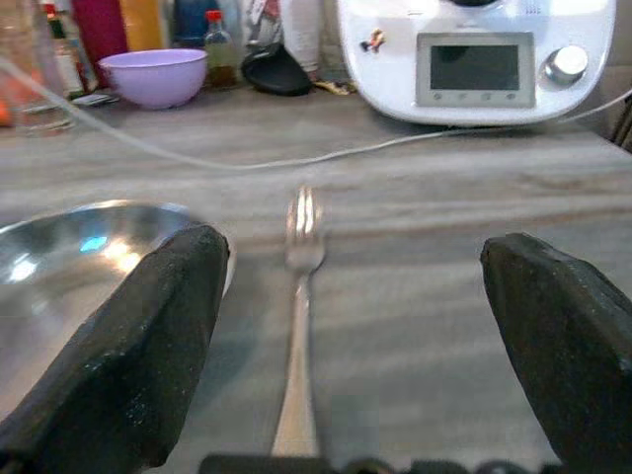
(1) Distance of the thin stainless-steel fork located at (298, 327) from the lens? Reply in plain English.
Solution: By my estimate, the thin stainless-steel fork located at (298, 327) is 19.8cm from the camera.
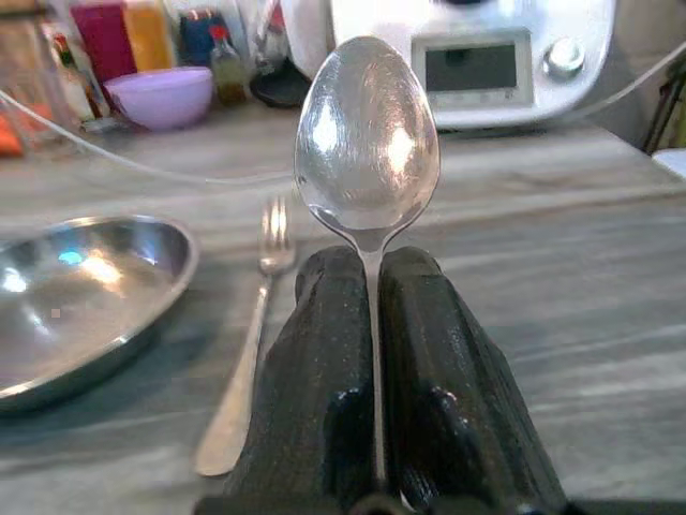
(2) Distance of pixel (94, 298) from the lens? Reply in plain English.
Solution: By my estimate, pixel (94, 298) is 25.4cm from the camera.
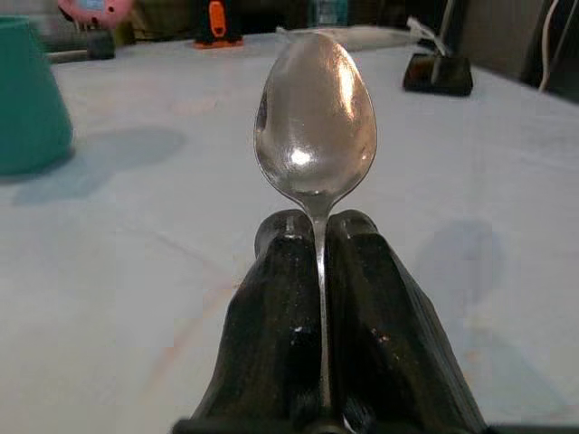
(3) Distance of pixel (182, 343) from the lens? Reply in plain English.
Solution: By my estimate, pixel (182, 343) is 15.3cm from the camera.
